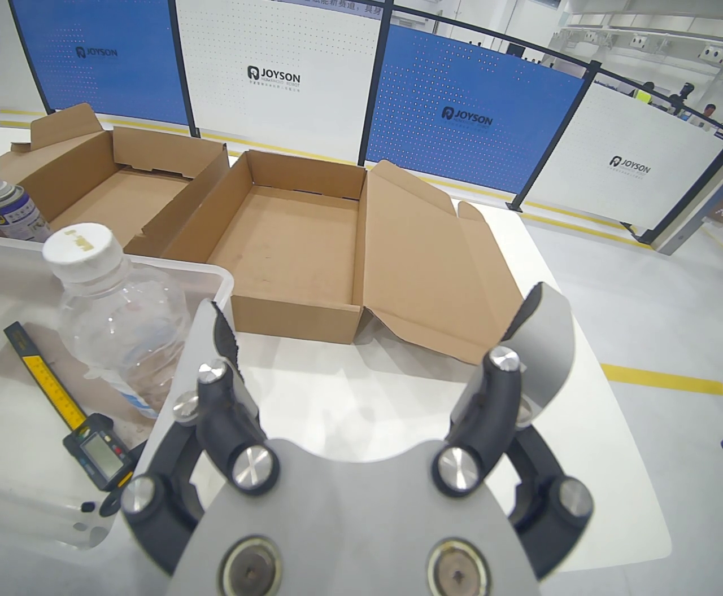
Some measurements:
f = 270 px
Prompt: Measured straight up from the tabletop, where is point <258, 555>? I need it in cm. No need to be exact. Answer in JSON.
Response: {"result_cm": 21}

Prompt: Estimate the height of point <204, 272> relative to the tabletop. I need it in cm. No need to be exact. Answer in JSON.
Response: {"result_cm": 10}

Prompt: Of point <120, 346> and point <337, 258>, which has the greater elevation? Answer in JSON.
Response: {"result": "point <120, 346>"}

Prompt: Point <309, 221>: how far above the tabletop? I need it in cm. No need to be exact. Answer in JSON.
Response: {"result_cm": 0}

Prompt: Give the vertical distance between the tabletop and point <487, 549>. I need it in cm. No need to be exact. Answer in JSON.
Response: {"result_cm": 22}

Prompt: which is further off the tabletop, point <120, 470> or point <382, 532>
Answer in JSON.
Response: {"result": "point <382, 532>"}

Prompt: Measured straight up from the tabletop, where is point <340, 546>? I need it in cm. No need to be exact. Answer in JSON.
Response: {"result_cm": 21}

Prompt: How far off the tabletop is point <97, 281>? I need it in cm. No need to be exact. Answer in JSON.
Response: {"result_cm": 17}

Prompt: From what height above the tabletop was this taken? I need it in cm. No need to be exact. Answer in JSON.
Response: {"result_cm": 28}

